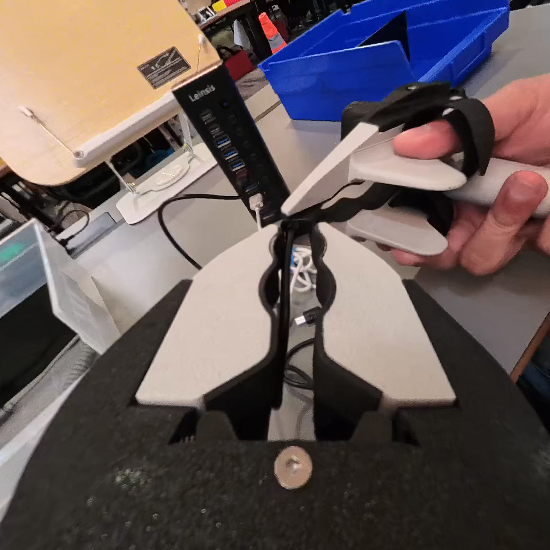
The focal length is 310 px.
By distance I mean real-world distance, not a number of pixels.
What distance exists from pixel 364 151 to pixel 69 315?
0.751 ft

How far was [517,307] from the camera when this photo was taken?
18.7 cm

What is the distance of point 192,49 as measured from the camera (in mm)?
479

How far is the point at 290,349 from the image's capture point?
0.25 m

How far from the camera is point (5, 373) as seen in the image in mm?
352

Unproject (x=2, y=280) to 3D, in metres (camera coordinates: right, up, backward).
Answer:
(-0.348, -0.003, -0.435)

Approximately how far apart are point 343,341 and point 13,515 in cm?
6.4

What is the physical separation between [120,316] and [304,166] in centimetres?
30.2

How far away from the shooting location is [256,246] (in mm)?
111

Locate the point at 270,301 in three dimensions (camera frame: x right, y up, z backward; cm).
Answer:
(0.0, -0.8, -10.3)

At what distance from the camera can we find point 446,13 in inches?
16.01

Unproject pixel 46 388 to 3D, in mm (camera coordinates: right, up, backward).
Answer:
(-233, -114, -353)

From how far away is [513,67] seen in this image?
13.95 inches

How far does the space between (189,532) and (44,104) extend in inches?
22.33

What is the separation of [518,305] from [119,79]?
22.16 inches

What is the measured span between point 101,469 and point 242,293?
1.88 inches

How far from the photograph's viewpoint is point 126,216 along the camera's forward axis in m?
0.58

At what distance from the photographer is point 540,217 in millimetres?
151
